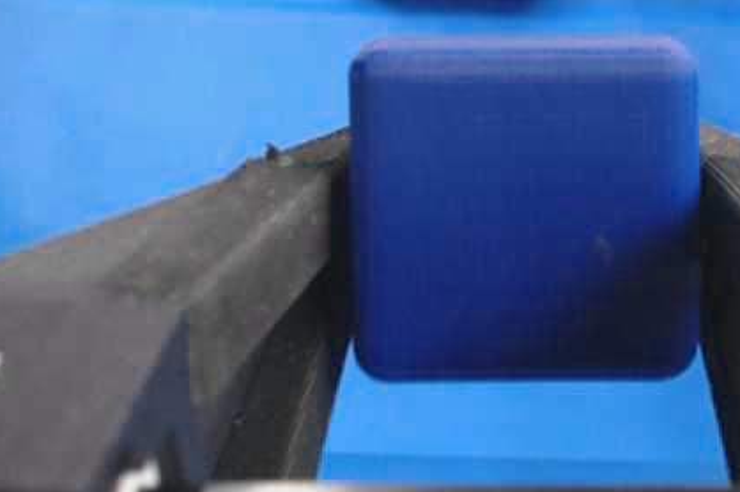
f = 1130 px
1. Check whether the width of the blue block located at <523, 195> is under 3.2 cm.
No.
